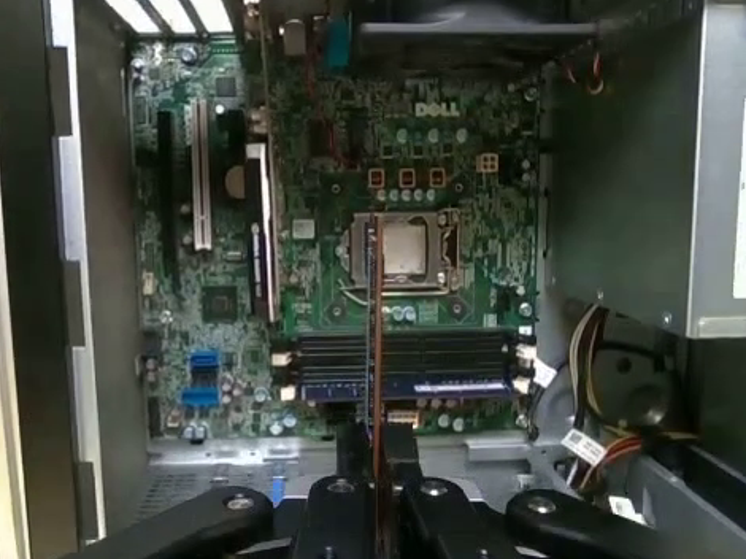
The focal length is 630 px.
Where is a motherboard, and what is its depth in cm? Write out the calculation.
Location: (208, 97)
Edges: (138, 240), (535, 240)
Apparent size = 535 - 138 = 397 px
True size: about 24.3 cm
Depth = focal length * true size / apparent size = 630 * 24.3 / 397 = 38.6 cm
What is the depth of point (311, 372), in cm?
38.3
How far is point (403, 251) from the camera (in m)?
0.381
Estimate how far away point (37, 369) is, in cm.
22.9
